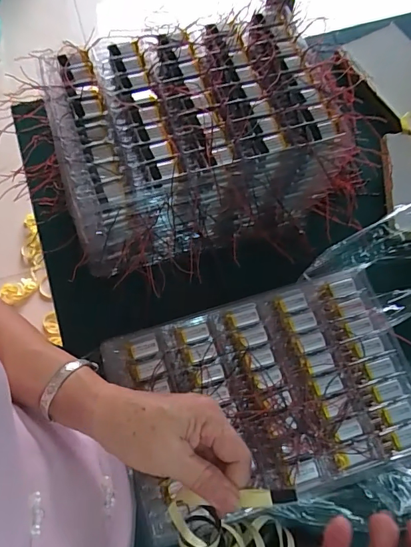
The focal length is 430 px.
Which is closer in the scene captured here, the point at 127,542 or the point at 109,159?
the point at 127,542

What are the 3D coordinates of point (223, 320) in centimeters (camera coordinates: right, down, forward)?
(2.1, 5.4, 49.8)

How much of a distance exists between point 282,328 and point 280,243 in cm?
20.1

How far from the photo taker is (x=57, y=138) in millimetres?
474

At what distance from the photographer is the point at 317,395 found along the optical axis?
1.549 feet

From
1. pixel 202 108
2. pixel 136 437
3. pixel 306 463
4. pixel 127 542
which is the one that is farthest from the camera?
pixel 202 108

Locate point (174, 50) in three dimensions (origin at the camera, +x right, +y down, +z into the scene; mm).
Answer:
(-38, -266, 524)

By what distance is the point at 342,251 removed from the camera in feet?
2.08

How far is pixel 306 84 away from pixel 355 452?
0.41 m

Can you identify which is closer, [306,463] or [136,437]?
[136,437]

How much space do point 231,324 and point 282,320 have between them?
0.193 ft

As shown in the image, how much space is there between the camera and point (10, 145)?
2057 millimetres

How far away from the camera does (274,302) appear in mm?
507

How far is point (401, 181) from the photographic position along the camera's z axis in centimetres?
66.4

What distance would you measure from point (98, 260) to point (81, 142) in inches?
6.03

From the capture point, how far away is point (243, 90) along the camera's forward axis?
0.50 meters

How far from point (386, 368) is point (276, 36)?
0.41 metres

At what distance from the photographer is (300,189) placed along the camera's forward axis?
56.6 cm

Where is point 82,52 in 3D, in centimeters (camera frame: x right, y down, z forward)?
(-15.2, -27.2, 53.2)

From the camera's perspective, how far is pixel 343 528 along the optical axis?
0.27 meters

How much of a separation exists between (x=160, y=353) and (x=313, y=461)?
196mm

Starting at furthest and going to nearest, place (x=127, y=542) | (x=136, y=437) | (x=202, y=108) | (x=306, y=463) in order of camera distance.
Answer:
(x=202, y=108) → (x=306, y=463) → (x=127, y=542) → (x=136, y=437)
